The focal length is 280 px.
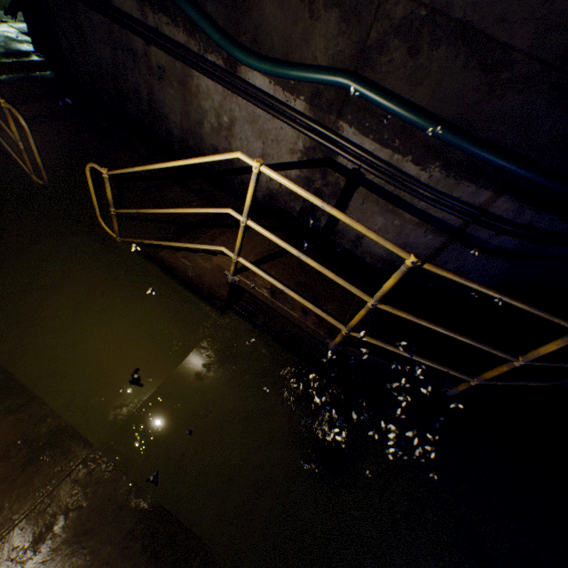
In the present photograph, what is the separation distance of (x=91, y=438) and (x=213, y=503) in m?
1.24

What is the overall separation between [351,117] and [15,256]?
4.15m

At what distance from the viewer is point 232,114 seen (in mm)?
3430

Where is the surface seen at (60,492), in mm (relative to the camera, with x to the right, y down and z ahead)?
(-1733, 1616, 2205)

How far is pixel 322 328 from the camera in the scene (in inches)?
111

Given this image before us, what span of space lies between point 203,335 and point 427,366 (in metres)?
2.53

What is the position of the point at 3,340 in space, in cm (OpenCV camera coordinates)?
(-280, 56, 284)

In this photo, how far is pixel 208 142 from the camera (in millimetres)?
3865

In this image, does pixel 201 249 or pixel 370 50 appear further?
pixel 201 249

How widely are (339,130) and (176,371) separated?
3.10 metres

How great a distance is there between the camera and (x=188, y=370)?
3.18 m

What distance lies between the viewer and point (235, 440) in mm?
2891

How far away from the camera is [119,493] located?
2.30 metres

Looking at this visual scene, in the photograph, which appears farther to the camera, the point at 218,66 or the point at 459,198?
the point at 218,66

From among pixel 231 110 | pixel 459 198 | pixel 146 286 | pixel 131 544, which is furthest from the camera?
pixel 146 286

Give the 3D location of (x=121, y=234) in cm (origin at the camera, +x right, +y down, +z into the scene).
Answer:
(-223, -67, 388)

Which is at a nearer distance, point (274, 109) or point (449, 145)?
point (449, 145)

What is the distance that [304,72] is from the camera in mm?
2635

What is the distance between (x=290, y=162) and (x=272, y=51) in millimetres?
1053

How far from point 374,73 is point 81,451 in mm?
4105

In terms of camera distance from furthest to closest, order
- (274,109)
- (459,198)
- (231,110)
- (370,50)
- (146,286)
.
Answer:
(146,286) > (231,110) > (274,109) > (459,198) > (370,50)

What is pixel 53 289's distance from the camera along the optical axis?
329 cm

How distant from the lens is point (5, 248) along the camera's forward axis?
3426 millimetres
